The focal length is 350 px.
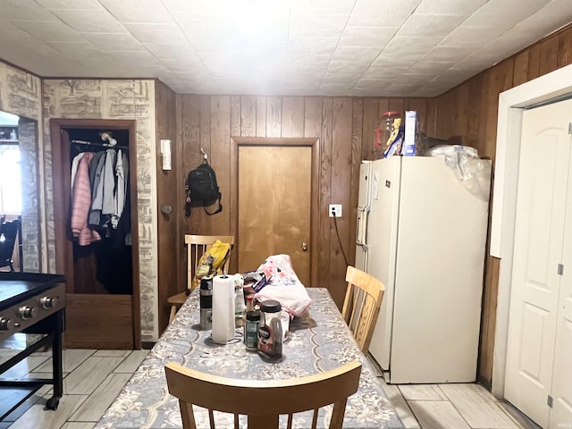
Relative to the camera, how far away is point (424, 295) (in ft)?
8.45

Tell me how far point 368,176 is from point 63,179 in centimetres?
264

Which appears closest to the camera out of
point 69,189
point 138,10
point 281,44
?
point 138,10

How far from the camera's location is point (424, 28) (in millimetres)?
1922

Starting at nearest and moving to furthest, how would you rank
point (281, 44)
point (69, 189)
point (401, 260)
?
point (281, 44) → point (401, 260) → point (69, 189)

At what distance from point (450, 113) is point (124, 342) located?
3.56 m

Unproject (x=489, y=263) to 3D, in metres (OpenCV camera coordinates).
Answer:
(1.48, 0.35, 2.55)

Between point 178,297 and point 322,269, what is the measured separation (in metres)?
1.39

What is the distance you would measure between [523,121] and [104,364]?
3.59 metres

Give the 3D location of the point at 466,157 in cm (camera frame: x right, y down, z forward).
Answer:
(128, -40, 250)

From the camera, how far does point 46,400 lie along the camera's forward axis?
7.69ft

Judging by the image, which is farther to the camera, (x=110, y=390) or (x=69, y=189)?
(x=69, y=189)

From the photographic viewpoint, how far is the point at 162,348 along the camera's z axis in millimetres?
1425

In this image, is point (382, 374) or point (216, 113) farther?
point (216, 113)

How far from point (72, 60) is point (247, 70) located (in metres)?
1.24

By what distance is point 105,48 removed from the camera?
7.48ft

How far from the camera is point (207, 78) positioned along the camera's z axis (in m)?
2.85

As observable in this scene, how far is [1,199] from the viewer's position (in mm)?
5410

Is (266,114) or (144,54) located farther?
(266,114)

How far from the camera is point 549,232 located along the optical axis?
2104 millimetres

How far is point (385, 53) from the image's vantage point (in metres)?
2.30

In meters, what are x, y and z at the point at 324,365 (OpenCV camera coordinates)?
(0.14, 0.56, 1.30)

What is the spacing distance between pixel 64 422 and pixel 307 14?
274cm
